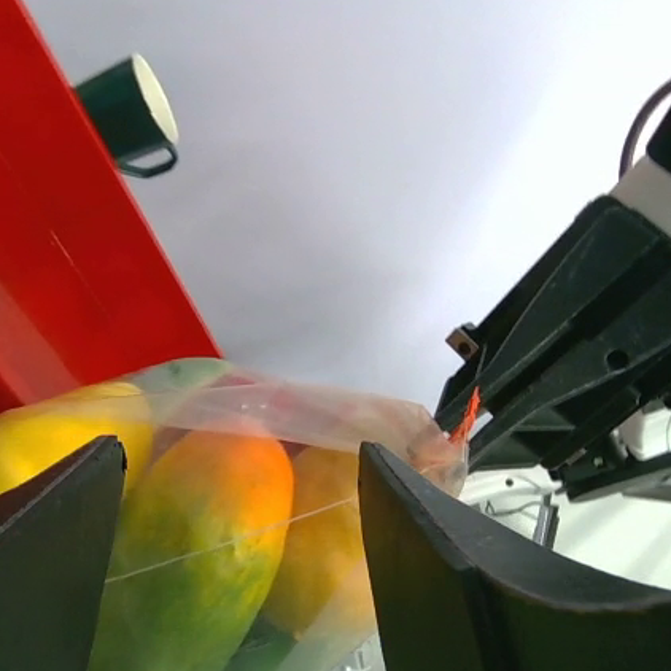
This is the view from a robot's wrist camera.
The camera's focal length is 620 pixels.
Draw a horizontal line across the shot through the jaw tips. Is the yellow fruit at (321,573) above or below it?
In the shot, the yellow fruit at (321,573) is below the jaw tips.
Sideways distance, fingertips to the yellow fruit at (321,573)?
Roughly 0.024m to the right.
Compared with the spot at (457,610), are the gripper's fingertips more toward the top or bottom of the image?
The gripper's fingertips are nearer the top of the image than the spot at (457,610).
